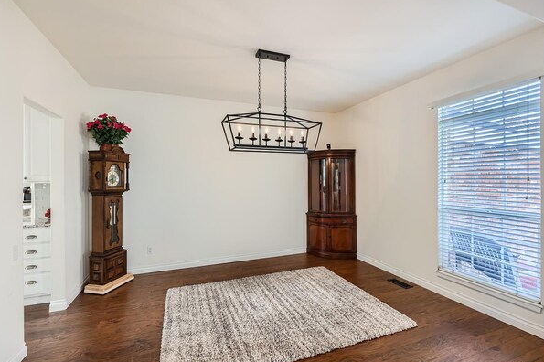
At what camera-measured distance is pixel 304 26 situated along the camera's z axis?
7.38 ft

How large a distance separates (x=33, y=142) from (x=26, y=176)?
0.44 metres

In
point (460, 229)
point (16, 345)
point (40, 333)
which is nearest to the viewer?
point (16, 345)

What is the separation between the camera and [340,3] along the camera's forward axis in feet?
6.43

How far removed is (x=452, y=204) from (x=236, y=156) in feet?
10.8

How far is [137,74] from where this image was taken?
10.7 ft

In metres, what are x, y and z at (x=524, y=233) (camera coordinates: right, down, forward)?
(2.47, 0.52, 2.50)

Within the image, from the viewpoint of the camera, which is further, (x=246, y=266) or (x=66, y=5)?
(x=246, y=266)

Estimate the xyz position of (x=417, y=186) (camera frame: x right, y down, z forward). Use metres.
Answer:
(2.05, 0.07, 3.57)

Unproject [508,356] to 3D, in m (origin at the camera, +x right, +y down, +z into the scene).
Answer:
(1.97, 1.47, 2.11)

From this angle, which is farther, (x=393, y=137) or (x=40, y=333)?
(x=393, y=137)

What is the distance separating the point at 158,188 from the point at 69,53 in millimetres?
2055

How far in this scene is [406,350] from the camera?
7.08 feet

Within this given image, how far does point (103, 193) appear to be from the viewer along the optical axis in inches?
128

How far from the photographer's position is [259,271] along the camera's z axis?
13.1 ft

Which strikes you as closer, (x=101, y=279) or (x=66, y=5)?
(x=66, y=5)

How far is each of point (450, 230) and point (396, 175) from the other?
1067 mm

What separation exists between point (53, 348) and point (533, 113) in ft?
16.0

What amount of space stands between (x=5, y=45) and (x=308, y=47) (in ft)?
8.36

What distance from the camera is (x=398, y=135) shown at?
3881 millimetres

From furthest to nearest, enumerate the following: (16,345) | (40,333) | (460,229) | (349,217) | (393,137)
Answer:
1. (349,217)
2. (393,137)
3. (460,229)
4. (40,333)
5. (16,345)

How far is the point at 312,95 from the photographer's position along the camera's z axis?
4.16 meters

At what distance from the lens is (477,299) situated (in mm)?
2871
